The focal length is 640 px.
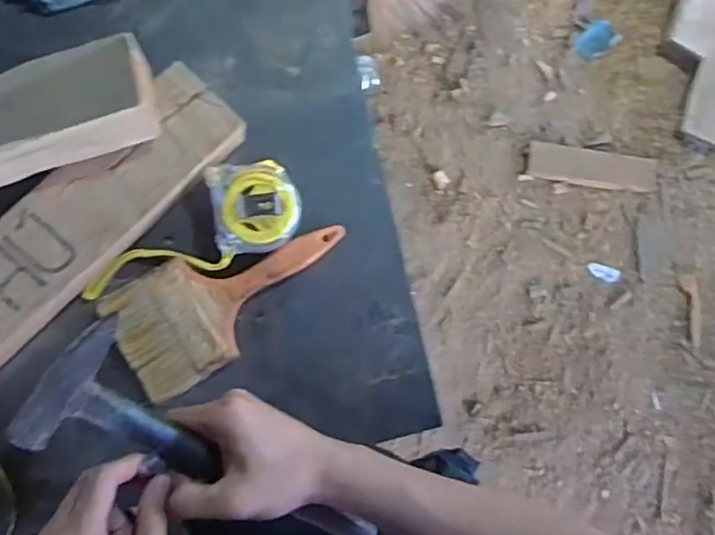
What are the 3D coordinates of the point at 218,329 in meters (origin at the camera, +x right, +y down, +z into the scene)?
(-0.106, 0.048, 0.494)

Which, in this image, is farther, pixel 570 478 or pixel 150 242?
pixel 570 478

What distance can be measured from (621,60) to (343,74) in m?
1.136

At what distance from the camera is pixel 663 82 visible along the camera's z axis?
146.5 cm

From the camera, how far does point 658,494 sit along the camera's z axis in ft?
4.307

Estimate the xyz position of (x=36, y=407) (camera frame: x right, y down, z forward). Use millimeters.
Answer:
(-195, 85, 391)

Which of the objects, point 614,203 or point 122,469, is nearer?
point 122,469

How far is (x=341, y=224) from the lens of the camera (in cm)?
52.8

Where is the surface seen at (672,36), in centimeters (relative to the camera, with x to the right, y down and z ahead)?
(70.7, -51.9, 144.5)

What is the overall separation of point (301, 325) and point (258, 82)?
20.7 centimetres

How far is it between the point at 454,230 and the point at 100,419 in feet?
3.261

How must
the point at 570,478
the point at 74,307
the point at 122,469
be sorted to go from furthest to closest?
the point at 570,478 → the point at 74,307 → the point at 122,469

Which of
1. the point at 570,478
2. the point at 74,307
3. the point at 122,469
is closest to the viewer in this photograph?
the point at 122,469

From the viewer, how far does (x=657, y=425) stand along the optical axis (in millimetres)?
1336

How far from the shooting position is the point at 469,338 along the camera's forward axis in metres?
1.295

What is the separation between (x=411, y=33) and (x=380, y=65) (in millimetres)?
107

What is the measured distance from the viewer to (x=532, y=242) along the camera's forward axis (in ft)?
4.482

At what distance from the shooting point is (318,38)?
0.551m

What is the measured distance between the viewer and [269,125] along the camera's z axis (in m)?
0.546

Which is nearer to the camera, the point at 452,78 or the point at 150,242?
the point at 150,242

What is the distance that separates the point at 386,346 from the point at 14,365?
280 mm

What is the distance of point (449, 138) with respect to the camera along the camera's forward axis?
135.2cm

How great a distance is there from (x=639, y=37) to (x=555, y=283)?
0.611m
